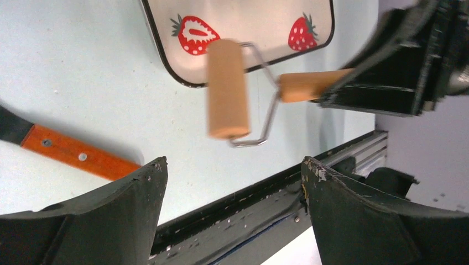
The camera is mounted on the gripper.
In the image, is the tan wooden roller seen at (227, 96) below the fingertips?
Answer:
No.
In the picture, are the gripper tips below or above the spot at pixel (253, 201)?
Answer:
The gripper tips appear above the spot at pixel (253, 201) in the picture.
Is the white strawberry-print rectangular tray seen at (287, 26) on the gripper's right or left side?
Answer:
Hmm, right.
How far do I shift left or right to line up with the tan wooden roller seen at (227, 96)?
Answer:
Around 0.7 cm to the left.
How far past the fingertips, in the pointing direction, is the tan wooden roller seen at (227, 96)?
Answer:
Approximately 8.3 cm.
